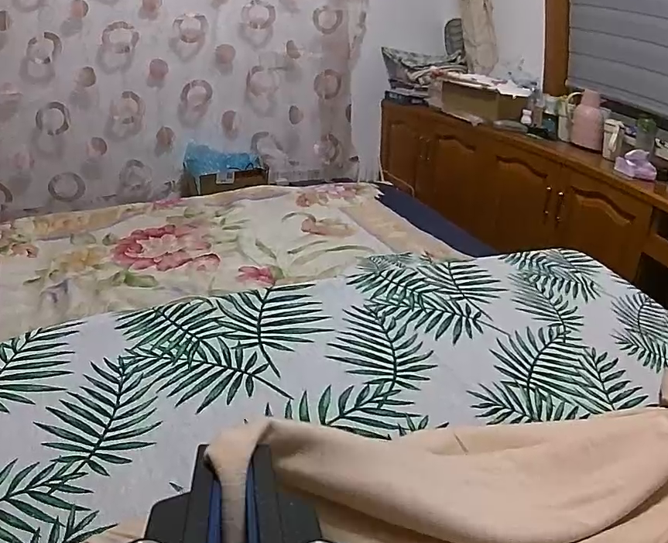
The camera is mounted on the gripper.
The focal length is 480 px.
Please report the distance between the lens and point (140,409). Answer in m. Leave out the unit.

0.26

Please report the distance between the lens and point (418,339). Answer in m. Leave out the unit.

0.36

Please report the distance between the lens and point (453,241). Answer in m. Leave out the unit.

1.28

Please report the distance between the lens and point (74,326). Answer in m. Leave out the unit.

0.33

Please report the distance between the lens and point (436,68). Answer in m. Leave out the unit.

1.95

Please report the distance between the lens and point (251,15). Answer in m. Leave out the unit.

1.85

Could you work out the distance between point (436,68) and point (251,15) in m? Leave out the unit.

0.82

